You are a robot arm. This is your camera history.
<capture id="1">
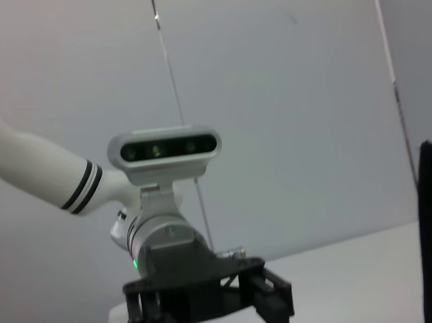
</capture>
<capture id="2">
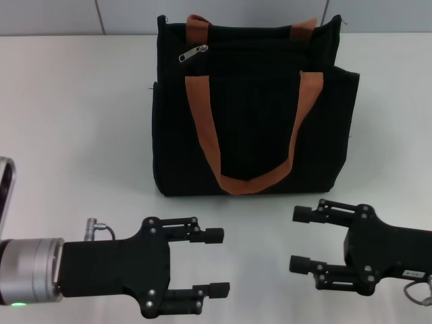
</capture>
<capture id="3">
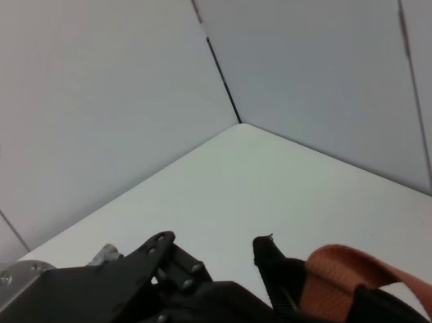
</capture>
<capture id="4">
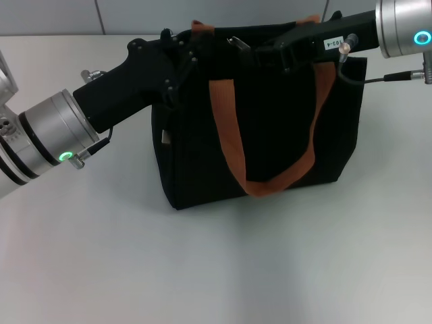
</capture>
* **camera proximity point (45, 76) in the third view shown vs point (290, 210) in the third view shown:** Point (290, 210) in the third view shown
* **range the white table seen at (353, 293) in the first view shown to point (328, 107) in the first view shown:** 15 inches
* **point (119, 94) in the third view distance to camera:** 32 inches
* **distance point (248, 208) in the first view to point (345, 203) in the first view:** 8 inches
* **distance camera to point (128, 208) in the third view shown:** 31 inches
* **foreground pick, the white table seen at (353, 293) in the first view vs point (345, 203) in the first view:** The white table seen at (353, 293) in the first view
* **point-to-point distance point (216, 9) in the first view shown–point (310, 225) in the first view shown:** 17 inches
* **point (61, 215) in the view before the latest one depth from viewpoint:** 32 inches
